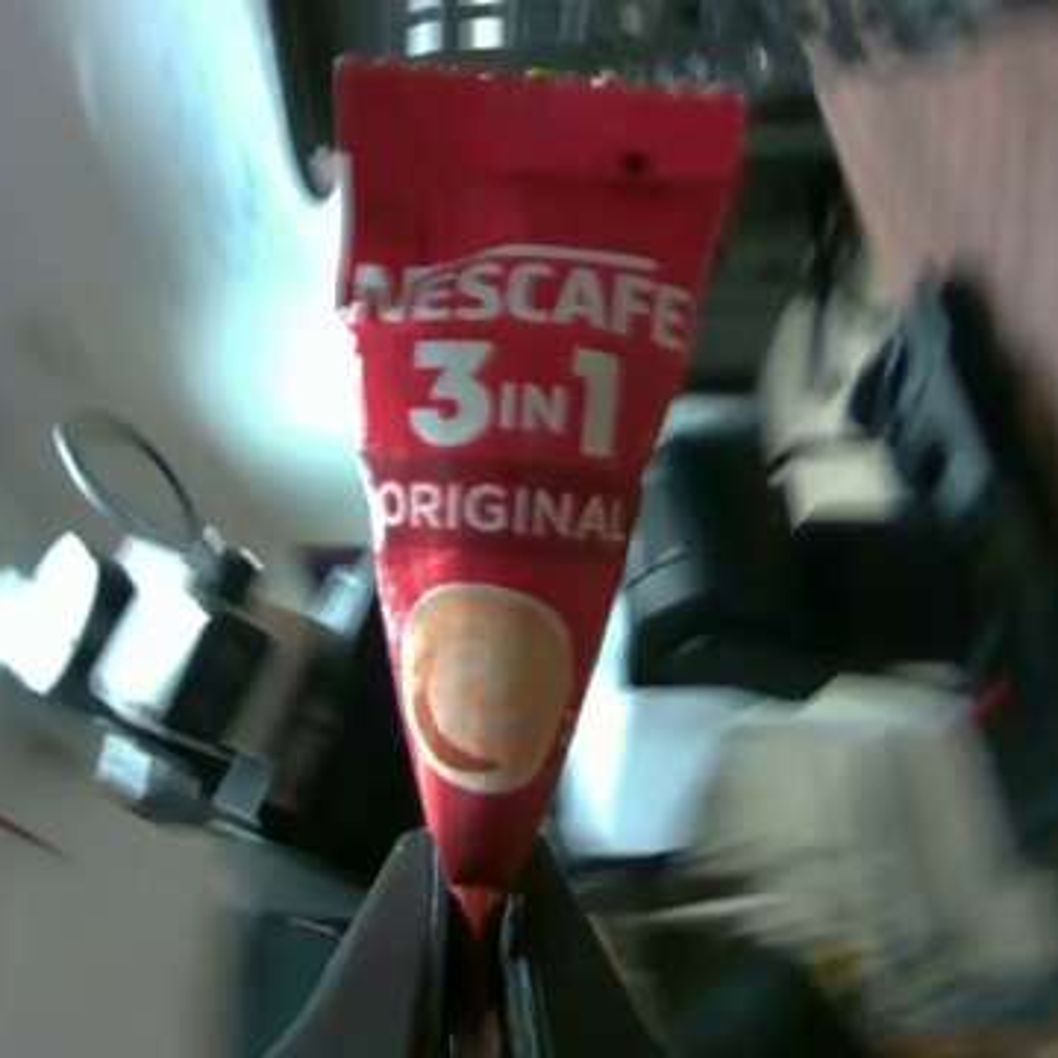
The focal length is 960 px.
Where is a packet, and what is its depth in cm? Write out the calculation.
Pixel: (539, 189)
Edges: (465, 916), (542, 79)
Apparent size = √((542 - 465)² + (916 - 79)²) = 841 px
Physical size ≈ 7.0 cm
Depth = focal length · physical size / apparent size = 960 · 7.0 / 841 = 8.0 cm
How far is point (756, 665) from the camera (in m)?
0.315
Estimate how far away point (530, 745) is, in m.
0.079
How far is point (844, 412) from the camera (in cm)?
45.9
